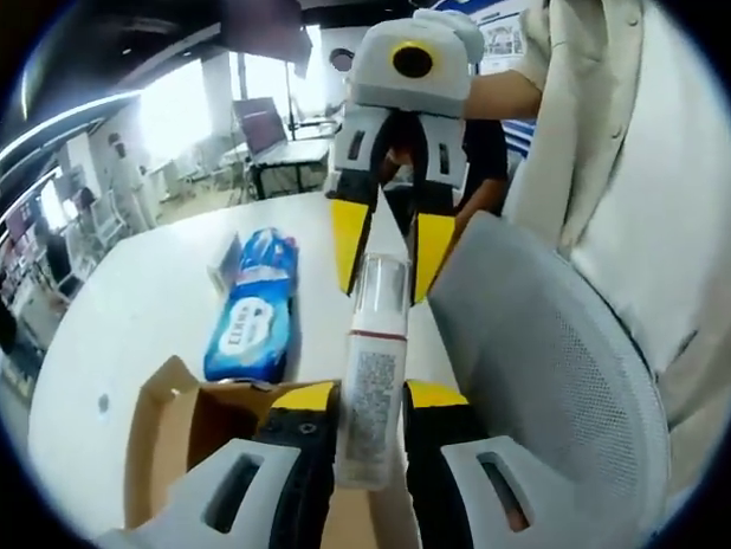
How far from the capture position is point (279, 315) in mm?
332

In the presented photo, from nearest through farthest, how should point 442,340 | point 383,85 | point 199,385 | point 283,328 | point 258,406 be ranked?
point 383,85 → point 199,385 → point 258,406 → point 283,328 → point 442,340

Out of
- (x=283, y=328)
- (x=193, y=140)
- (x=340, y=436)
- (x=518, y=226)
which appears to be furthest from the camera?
(x=193, y=140)

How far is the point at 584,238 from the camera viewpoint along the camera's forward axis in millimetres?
179

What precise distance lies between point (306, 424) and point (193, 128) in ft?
17.457

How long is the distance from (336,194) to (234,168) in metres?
2.497

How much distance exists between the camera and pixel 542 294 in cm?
21.8

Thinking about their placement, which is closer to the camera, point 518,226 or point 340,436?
point 340,436

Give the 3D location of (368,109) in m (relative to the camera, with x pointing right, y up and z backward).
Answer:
(0.001, 0.108, -0.139)

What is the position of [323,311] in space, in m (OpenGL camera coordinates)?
(-0.064, -0.057, -0.374)

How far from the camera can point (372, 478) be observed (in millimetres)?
84

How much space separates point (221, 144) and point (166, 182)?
127.0 centimetres

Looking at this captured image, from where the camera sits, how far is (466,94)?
118 mm

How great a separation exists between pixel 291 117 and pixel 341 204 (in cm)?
185.3

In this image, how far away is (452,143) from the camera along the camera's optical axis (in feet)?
0.453

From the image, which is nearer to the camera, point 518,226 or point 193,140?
point 518,226

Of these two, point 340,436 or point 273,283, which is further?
point 273,283

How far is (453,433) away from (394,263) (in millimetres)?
85

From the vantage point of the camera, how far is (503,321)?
0.261m

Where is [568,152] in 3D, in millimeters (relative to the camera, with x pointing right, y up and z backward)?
(216, 131, -177)

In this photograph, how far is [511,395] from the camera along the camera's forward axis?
0.725 ft

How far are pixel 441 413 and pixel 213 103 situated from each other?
5.193 m

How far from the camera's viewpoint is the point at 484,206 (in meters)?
0.758
